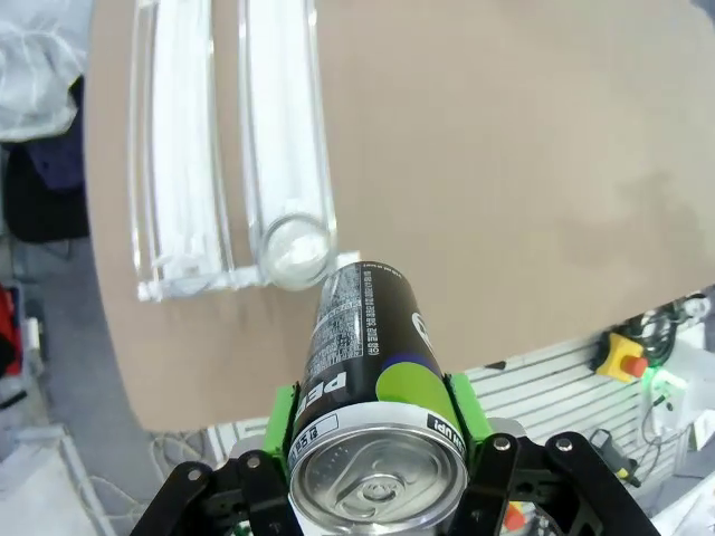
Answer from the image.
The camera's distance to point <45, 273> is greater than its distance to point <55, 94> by 21in.
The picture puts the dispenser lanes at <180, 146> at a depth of 16in.
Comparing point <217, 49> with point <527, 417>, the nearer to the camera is point <217, 49>.
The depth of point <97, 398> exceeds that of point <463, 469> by 45in.
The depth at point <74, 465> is 49in.
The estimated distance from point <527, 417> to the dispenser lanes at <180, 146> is 27in.
